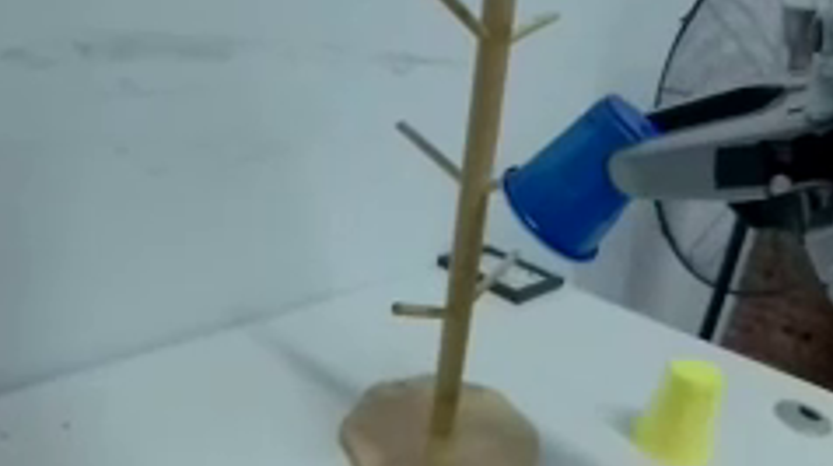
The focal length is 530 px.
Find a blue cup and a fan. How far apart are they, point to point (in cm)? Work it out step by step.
Blue cup: at (561, 190), depth ≈ 27.6 cm
Fan: at (764, 15), depth ≈ 91.3 cm
Offset across the image ≈ 73.1 cm
Depth offset = 91.3 - 27.6 = 63.7 cm
Distance = √(offset across the image² + depth offset²) = √(73.1² + 63.7²) = 97.0 cm
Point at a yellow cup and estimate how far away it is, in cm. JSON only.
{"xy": [673, 432], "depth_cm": 42.0}
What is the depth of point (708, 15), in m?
0.85
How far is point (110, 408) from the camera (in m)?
0.40
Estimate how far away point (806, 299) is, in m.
1.72
